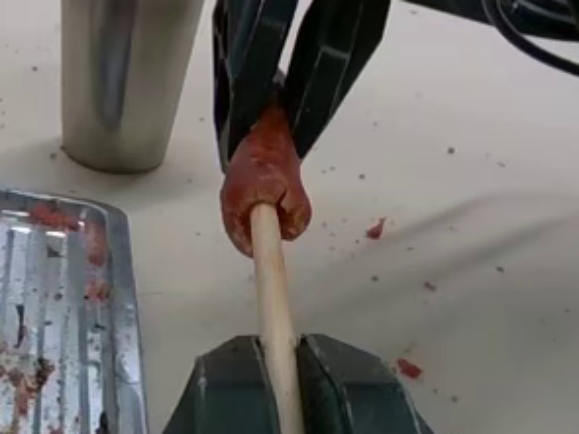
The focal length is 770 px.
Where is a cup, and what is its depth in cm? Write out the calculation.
Pixel: (128, 24)
Opposite edges: (61, 53), (191, 53)
Apparent size = 191 - 61 = 130 px
Real size ≈ 5.6 cm
Depth = focal length * real size / apparent size = 770 * 5.6 / 130 = 33.2 cm
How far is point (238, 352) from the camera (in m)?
0.089
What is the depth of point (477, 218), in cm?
38.3
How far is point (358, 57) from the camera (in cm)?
17.3
